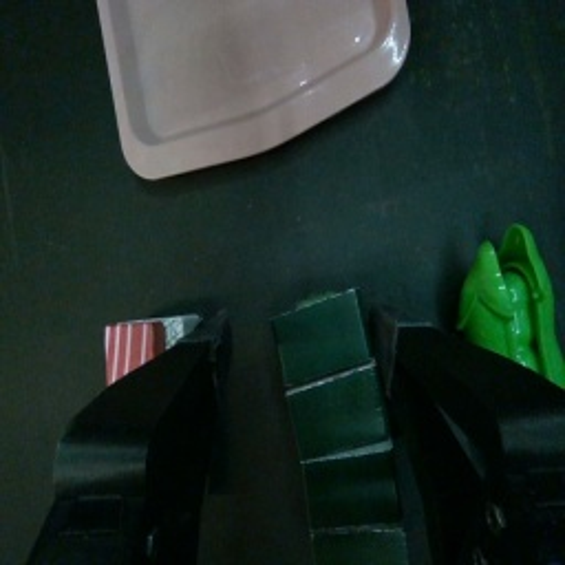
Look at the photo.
<question>How far are pixel (504, 488) and the point near (515, 299) from each other? A rough figure will do. Use a full sentence.</question>
<answer>From pixel (504, 488) to the point near (515, 299) it is 88 millimetres.</answer>
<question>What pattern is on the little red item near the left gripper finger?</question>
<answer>Red and white stripes</answer>
<question>Estimate depth: pixel (104, 252). A rough figure will do. Use a full sentence.</question>
<answer>Pixel (104, 252) appears at a camera distance of 191 millimetres.</answer>
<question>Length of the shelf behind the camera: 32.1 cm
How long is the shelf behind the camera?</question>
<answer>32.1 cm</answer>
<question>Going by depth from the camera, is the pink slab near (248, 80) the nearer one relative to the point near (515, 299)? Answer yes or no.</question>
<answer>no</answer>
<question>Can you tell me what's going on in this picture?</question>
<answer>Two black gripper fingers reach over a dark surface holding a few small items, with part of a pale tray at the top.</answer>
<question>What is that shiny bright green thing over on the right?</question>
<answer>It looks like a glossy green plastic pea pod, probably a toy.</answer>
